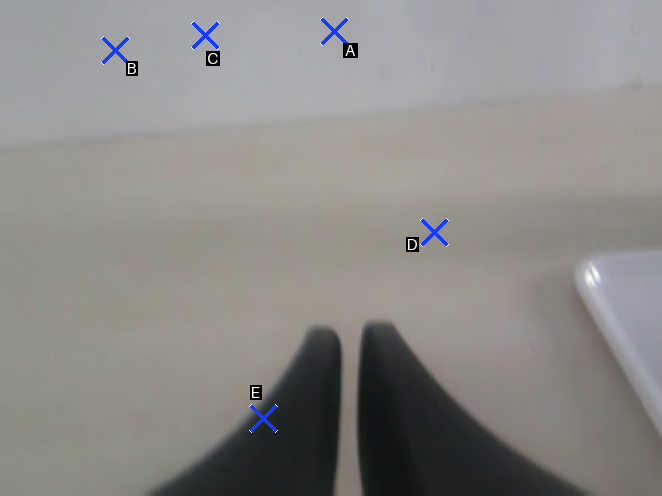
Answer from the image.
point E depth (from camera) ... 0.08 m
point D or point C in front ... point D
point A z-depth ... 0.60 m
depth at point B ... 0.59 m
